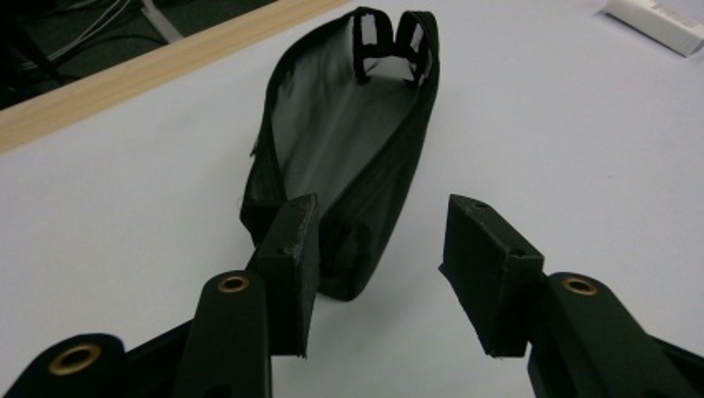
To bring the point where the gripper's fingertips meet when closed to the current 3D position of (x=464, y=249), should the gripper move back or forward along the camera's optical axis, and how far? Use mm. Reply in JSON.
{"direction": "back", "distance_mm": 22}

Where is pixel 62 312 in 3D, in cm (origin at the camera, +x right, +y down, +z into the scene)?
(-16.7, 6.5, 20.6)

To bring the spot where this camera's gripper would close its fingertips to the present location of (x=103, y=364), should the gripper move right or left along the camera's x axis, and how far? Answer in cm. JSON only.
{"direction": "left", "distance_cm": 4.6}

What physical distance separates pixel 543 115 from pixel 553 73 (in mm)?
59

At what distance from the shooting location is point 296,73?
0.217 m

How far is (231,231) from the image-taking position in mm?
234

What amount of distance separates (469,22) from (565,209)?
234mm

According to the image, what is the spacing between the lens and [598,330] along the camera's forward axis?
2.22 inches

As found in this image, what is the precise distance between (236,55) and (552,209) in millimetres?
303

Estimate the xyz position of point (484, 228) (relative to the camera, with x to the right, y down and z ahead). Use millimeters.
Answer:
(30, 7, 83)

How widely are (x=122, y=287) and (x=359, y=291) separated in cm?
14.2

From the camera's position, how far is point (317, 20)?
0.380 meters

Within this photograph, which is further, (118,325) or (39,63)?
(39,63)

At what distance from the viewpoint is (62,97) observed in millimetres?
350

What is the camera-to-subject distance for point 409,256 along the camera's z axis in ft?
0.720

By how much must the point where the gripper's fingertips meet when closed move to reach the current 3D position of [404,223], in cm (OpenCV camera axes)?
(2.4, 0.8, 12.0)

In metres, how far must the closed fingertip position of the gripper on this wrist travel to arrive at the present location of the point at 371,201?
0.047

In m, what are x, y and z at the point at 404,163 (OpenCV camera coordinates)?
(0.024, -0.017, 0.170)

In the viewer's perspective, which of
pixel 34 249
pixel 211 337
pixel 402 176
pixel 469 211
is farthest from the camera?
pixel 34 249

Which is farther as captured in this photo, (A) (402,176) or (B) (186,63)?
(B) (186,63)

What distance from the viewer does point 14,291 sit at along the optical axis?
214 millimetres

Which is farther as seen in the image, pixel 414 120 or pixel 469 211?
pixel 414 120

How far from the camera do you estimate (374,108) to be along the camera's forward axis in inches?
11.63

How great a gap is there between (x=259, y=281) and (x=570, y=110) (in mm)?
306

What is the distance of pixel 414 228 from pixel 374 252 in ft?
0.205

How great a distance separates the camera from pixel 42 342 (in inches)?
7.74

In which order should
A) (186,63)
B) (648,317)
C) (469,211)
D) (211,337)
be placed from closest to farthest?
(211,337)
(469,211)
(648,317)
(186,63)
